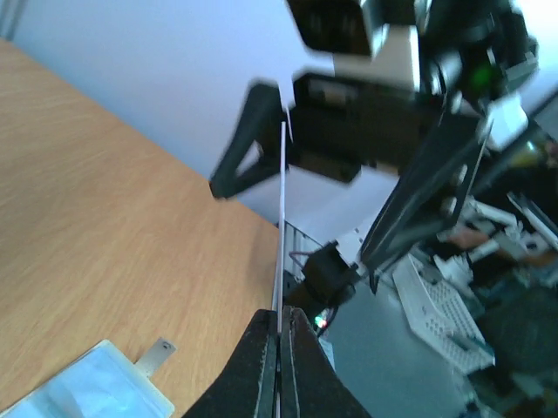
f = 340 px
> So how far away from us is point <463, 347> in this picture? Use a full sentence.
From the viewpoint of this photo, point <463, 347> is 80.7 cm away.
> Check if point <330, 223> is closer to camera than point <88, 360>.
Nope
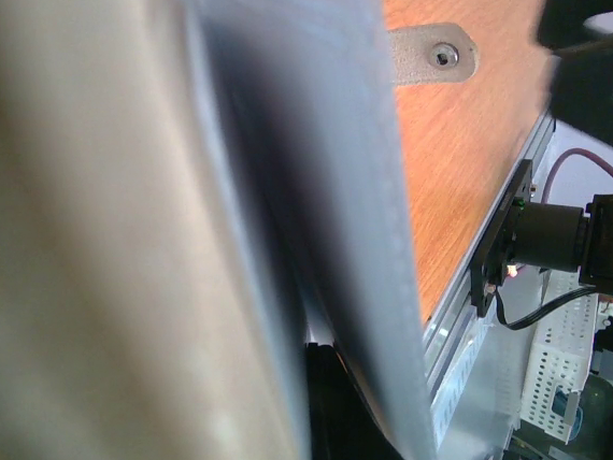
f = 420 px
> So how far away from us is point <201, 99> in this picture? Use a full sentence.
From the viewpoint of this photo, point <201, 99> is 9.6 cm away.
> Check if point <598, 421> is closer to camera than point <279, 259>.
Nope
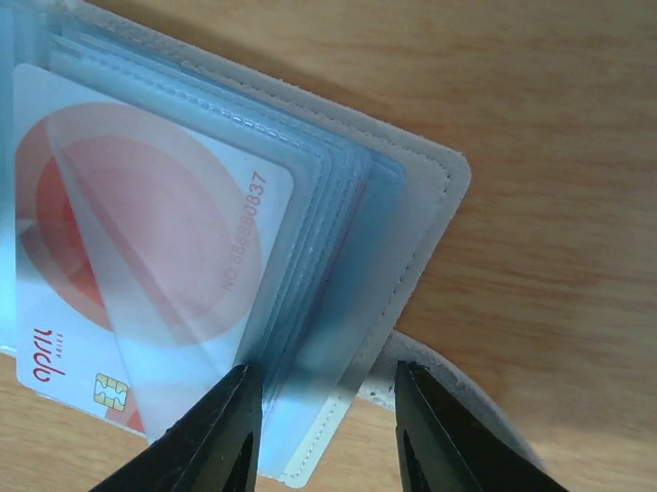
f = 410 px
> So how far away from us is point <484, 237> in this picture? Use a full sentence.
From the viewpoint of this photo, point <484, 237> is 8.0 cm away.
> Check if point <300, 198> is closer to camera than point <557, 473>.
Yep
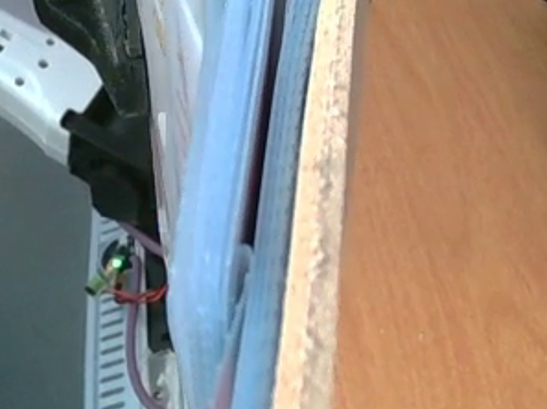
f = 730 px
> So how far away from us is point <203, 15> in this picture? Use a full sentence.
From the viewpoint of this photo, point <203, 15> is 9.9 cm away.
> Check if point <74, 336> is closer to camera than point <435, 380>.
Nope
